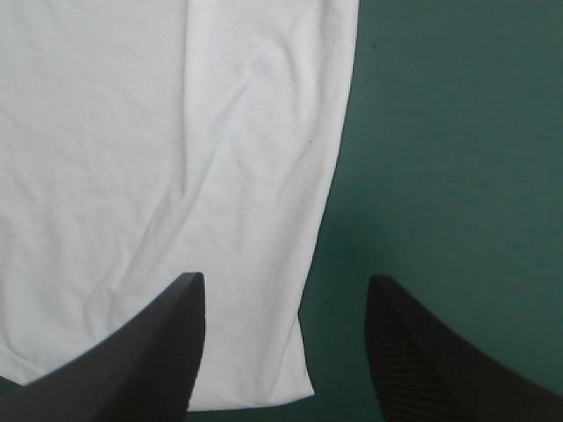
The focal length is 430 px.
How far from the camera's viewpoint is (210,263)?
30.2cm

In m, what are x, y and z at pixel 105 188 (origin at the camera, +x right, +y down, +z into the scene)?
(-0.128, -0.002, 0.318)

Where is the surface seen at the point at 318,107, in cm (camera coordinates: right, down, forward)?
(2.4, -5.4, 28.4)

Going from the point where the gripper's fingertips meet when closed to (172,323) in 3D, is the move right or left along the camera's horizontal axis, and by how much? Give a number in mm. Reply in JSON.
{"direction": "left", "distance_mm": 24}

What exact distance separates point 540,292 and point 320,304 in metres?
0.14

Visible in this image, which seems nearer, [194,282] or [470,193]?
[194,282]

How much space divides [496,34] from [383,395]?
0.877ft

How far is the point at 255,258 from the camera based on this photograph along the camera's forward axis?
0.29m

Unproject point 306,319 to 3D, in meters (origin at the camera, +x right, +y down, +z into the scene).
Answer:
(0.018, 0.089, 0.299)

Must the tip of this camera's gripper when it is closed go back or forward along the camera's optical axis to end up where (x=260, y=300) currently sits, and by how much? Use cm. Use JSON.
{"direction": "forward", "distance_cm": 17.1}

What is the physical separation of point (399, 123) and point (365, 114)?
2.4 centimetres

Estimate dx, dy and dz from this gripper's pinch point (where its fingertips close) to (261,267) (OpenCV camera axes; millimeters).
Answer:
(-14, 19, 167)

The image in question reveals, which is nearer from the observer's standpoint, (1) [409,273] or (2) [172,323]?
(2) [172,323]

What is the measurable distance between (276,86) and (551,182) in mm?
188

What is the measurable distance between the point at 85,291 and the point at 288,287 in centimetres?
14.8

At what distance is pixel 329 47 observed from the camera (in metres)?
0.29

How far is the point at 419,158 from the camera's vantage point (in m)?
0.29

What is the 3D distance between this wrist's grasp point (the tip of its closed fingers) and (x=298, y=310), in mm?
186

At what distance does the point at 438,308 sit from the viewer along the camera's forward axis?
0.945 ft

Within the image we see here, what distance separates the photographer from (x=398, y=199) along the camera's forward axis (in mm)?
295

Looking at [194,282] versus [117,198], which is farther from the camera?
[117,198]

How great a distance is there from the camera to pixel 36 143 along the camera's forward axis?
320 mm

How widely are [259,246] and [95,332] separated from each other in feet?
0.45

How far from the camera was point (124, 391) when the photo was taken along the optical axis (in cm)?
6.6

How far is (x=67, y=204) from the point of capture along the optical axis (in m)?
0.32
